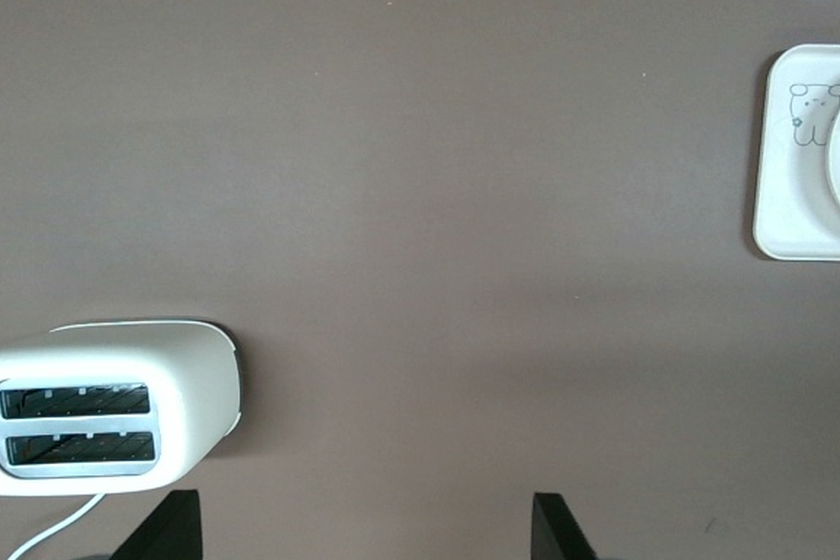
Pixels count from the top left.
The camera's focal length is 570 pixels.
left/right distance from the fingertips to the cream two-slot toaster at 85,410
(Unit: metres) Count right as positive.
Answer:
-0.280
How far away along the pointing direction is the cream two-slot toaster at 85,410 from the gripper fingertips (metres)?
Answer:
0.343
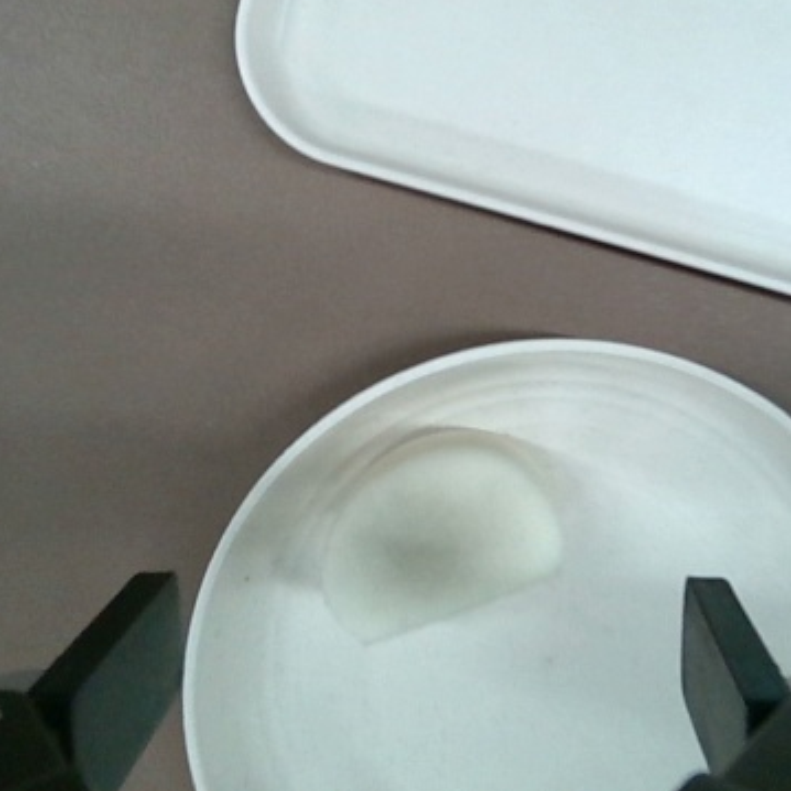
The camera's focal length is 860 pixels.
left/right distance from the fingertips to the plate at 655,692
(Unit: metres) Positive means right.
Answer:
+0.060
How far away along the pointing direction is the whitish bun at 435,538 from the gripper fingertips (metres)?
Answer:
0.064
